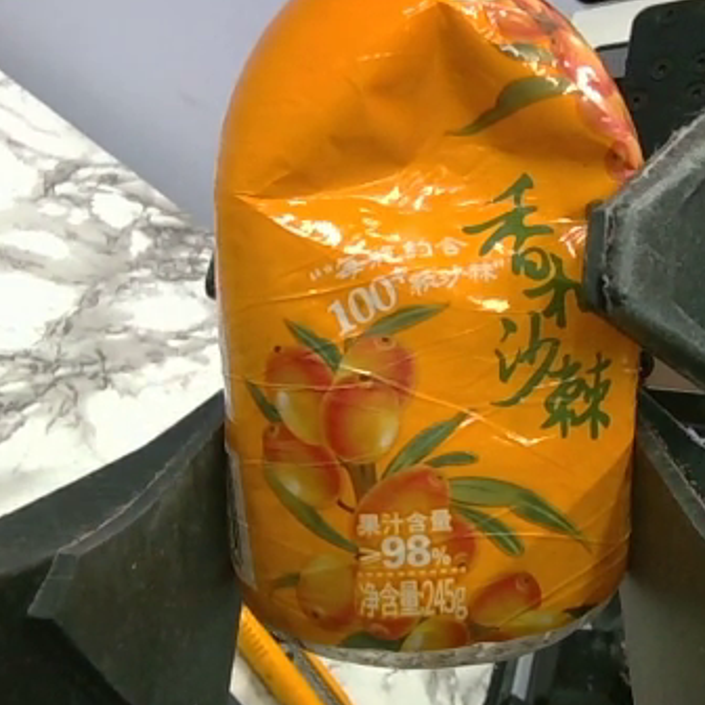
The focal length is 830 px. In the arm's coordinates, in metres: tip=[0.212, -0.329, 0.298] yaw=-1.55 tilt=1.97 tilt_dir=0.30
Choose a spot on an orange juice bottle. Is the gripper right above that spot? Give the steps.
Orange juice bottle: at (426, 131)
Where the gripper would land: below the image
Offset right in the image ≈ -0.029 m
Offset up in the image ≈ -0.024 m (measured in the arm's xy plane; from this camera angle, the point appears above the landing spot)
Image right, in the arm's axes = (cos(yaw), sin(yaw)) = (cos(-1.55), sin(-1.55)) = (0.021, -1.000)
Image up, in the arm's axes = (-sin(yaw), cos(yaw)) = (1.000, 0.021)
Move = offset right * image right + offset up * image up = -0.029 * (0.021, -1.000) + (-0.024) * (1.000, 0.021) = (-0.025, 0.028) m
Goal = tip + move = (0.212, -0.329) + (-0.025, 0.028) = (0.187, -0.301) m
Length of the move = sqrt((-0.025)^2 + 0.028^2) = 0.038 m
Lined up (within 0.02 m)? 0.038 >= 0.02, so no
